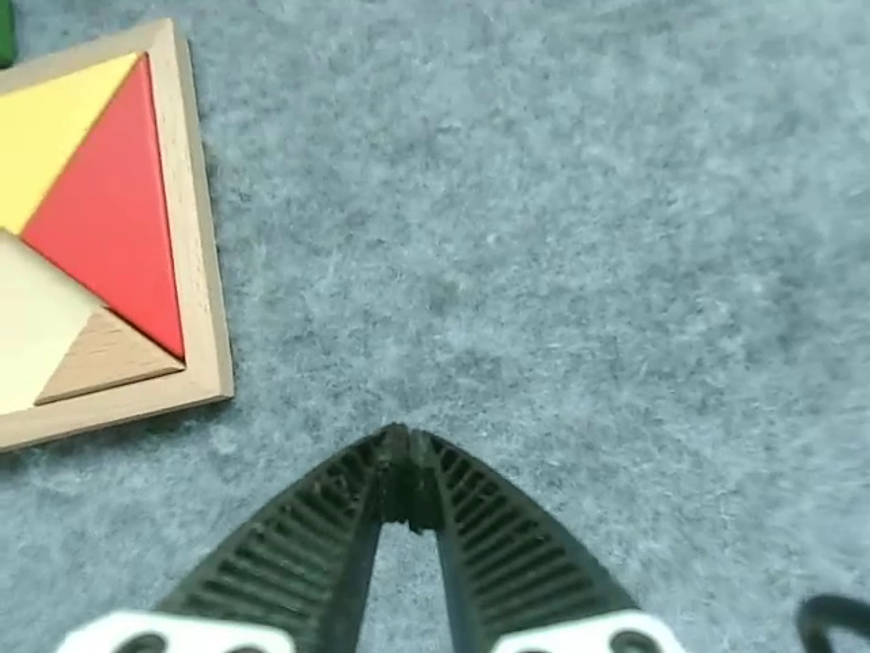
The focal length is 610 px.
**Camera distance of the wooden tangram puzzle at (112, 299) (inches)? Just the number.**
7.0

